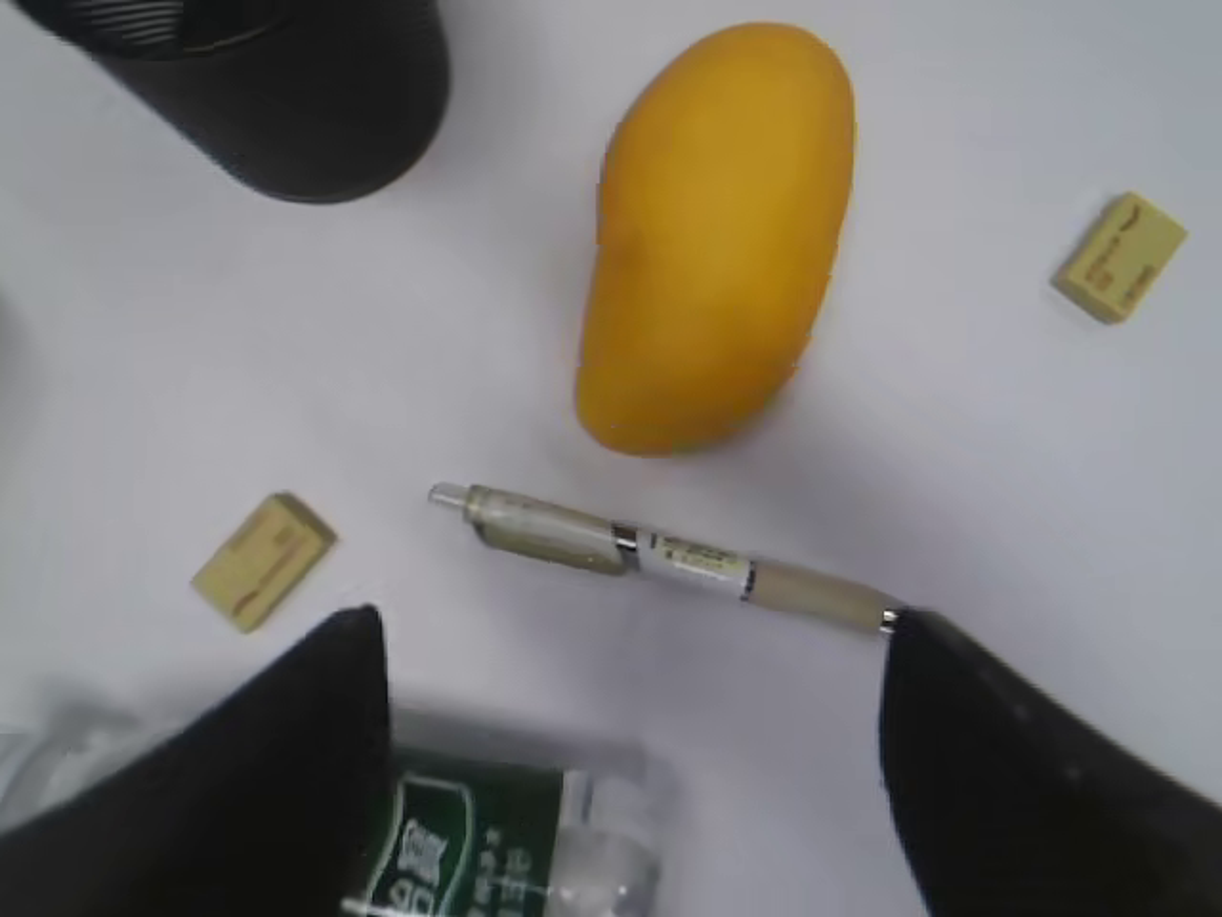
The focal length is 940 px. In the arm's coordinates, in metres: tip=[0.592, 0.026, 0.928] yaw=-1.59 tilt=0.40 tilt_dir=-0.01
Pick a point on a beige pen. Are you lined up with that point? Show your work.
Beige pen: pixel (659, 554)
Where the gripper would land: (623, 555)
Error right in the image: about 0.010 m
Error up in the image: about 0.000 m
Image right, in the arm's axes = (cos(yaw), sin(yaw)) = (cos(-1.59), sin(-1.59)) = (-0.019, -1.000)
Image up, in the arm's axes = (-sin(yaw), cos(yaw)) = (1.000, -0.019)
Move = error right * image right + error up * image up = 0.010 * (-0.019, -1.000) + 0.000 * (1.000, -0.019) = (0.000, -0.010) m
Target = tip + move = (0.592, 0.026) + (0.000, -0.010) = (0.592, 0.016) m
Distance to move = sqrt(0.000^2 + (-0.010)^2) = 0.010 m
Lined up (within 0.02 m)? 0.010 < 0.02, so yes
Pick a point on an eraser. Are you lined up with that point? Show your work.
Eraser: pixel (264, 558)
Where the gripper would land: (623, 555)
Error right in the image: about -0.096 m
Error up in the image: about -0.001 m
Image right, in the arm's axes = (cos(yaw), sin(yaw)) = (cos(-1.59), sin(-1.59)) = (-0.019, -1.000)
Image up, in the arm's axes = (-sin(yaw), cos(yaw)) = (1.000, -0.019)
Move = error right * image right + error up * image up = -0.096 * (-0.019, -1.000) + (-0.001) * (1.000, -0.019) = (0.001, 0.096) m
Target = tip + move = (0.592, 0.026) + (0.001, 0.096) = (0.593, 0.122) m
Distance to move = sqrt(0.001^2 + 0.096^2) = 0.096 m
Lined up (within 0.02 m)? 0.096 >= 0.02, so no
